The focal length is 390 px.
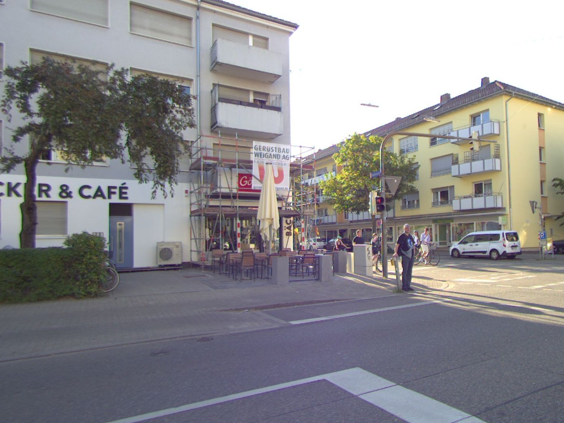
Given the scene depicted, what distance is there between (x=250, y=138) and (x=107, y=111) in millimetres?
8602

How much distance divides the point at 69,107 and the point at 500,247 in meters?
23.0

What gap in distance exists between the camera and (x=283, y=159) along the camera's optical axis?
694 inches

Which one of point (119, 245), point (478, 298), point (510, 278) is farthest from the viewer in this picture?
point (119, 245)

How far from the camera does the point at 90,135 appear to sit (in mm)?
8147

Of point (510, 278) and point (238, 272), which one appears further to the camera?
point (238, 272)

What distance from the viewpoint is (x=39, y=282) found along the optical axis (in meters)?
9.48

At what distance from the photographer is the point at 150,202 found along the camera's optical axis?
1773cm

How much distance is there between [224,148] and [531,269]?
1314cm

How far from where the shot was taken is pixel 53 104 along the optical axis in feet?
26.9

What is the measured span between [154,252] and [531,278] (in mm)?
14320

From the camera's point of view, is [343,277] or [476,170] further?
[476,170]

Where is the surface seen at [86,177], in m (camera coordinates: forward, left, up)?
(16.50, 7.82, 1.30)

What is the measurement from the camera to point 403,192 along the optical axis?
3880 centimetres

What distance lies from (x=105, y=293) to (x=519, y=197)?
30260 mm

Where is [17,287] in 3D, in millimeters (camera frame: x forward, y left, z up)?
(9558, 6059, -1695)

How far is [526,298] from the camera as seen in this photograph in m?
8.08

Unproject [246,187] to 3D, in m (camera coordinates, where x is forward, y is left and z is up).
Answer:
(18.05, 1.58, 1.06)

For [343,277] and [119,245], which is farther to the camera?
[119,245]

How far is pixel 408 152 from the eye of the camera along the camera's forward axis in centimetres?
3785

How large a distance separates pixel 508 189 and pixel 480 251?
7776mm

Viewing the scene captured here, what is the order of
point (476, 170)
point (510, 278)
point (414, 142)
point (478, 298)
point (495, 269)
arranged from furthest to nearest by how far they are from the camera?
1. point (414, 142)
2. point (476, 170)
3. point (495, 269)
4. point (510, 278)
5. point (478, 298)

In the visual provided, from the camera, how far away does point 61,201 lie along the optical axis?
643 inches
